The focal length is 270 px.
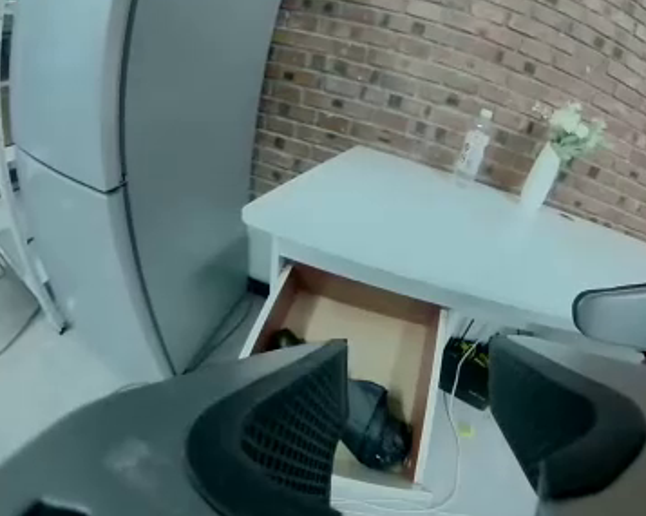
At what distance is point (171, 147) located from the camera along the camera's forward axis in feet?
1.87

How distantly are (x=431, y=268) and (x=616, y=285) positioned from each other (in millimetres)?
416

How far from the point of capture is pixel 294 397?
0.255 feet

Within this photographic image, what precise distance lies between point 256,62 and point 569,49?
0.95 m

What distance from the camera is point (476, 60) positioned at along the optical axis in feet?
1.86

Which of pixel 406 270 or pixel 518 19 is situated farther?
pixel 518 19

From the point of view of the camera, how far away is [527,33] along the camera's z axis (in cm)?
46.3

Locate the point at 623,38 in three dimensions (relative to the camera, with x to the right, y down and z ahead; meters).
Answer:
(0.862, -0.657, 0.321)

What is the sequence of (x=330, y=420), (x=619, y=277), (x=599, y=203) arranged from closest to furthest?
(x=330, y=420), (x=619, y=277), (x=599, y=203)

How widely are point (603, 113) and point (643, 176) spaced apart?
314 millimetres

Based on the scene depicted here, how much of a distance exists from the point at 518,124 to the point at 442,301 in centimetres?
64.7

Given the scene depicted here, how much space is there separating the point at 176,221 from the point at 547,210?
1061 millimetres

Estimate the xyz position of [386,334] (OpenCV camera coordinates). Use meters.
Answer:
(0.116, 0.150, 0.522)

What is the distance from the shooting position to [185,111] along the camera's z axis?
0.56 m

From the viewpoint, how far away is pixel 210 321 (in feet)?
3.29

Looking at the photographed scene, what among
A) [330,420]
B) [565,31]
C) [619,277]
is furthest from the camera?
[565,31]

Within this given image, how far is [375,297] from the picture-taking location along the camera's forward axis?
0.52 meters

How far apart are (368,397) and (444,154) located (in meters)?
0.70

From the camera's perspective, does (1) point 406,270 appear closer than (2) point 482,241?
Yes

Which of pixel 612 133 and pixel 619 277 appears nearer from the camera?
pixel 619 277

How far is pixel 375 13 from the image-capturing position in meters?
0.60

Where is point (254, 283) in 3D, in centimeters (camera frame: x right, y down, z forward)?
(-29.2, 10.9, 122.1)

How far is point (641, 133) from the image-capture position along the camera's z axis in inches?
17.15
